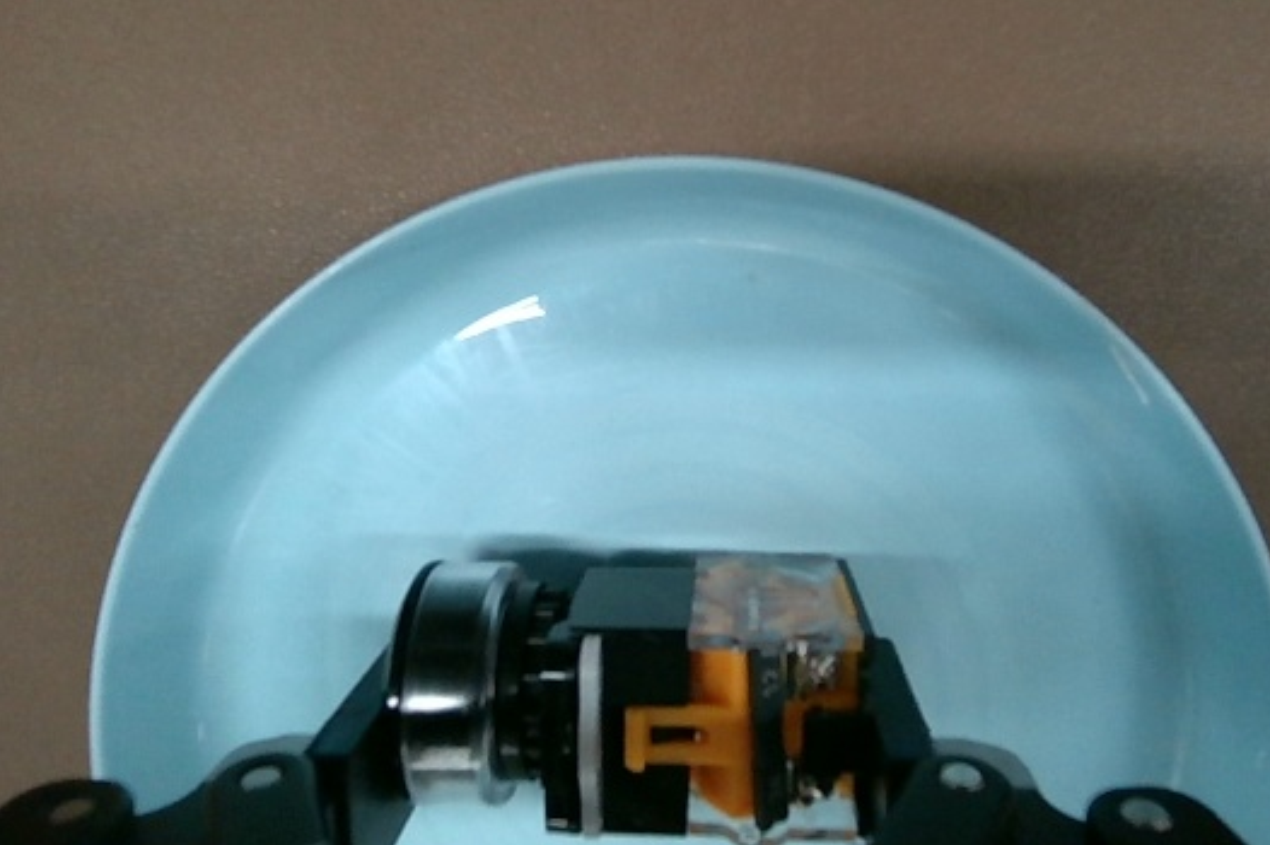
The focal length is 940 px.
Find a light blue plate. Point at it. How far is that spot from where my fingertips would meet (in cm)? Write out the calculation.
Where the fingertips would meet: at (639, 709), depth: about 16.4 cm
Light blue plate: at (628, 351), depth: about 14.6 cm
Forward = object depth - fingertip depth = 14.6 - 16.4 = -1.8 cm
Right of the fingertips: about 0.0 cm
Down from the fingertips: about -6.3 cm
Straight-line distance = sqrt(forward^2 + right^2 + down^2) = sqrt((-1.8)^2 + 0.0^2 + (-6.3)^2) = 6.6 cm
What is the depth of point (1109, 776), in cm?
15.0
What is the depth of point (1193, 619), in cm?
14.3
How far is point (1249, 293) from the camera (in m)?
0.150
